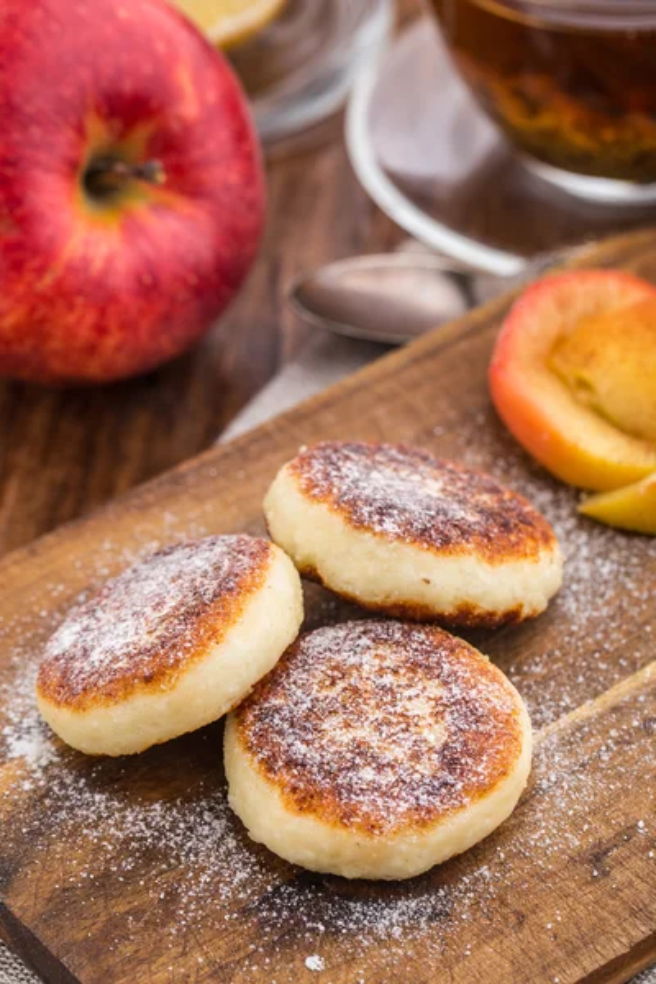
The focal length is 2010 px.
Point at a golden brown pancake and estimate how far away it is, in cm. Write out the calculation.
Location: (378, 750)
Opposite edges: (227, 773), (528, 727)
Span in the image = √((528 - 227)² + (773 - 727)²) = 304 px
Actual span ≈ 6.1 cm
Distance from the camera = focal length · actual span / span in the image = 2010 · 6.1 / 304 = 40.3 cm
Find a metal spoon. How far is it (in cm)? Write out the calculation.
Location: (400, 292)
Opposite edges: (292, 305), (581, 250)
Span in the image = √((581 - 292)² + (305 - 250)²) = 294 px
Actual span ≈ 8.1 cm
Distance from the camera = focal length · actual span / span in the image = 2010 · 8.1 / 294 = 55.4 cm
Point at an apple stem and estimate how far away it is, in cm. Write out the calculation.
Location: (120, 174)
Opposite edges: (84, 177), (163, 171)
Span in the image = √((163 - 84)² + (177 - 171)²) = 79 px
Actual span ≈ 2.0 cm
Distance from the camera = focal length · actual span / span in the image = 2010 · 2.0 / 79 = 50.9 cm
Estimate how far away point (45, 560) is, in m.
0.465
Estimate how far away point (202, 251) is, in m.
0.530
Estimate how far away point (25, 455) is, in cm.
54.3
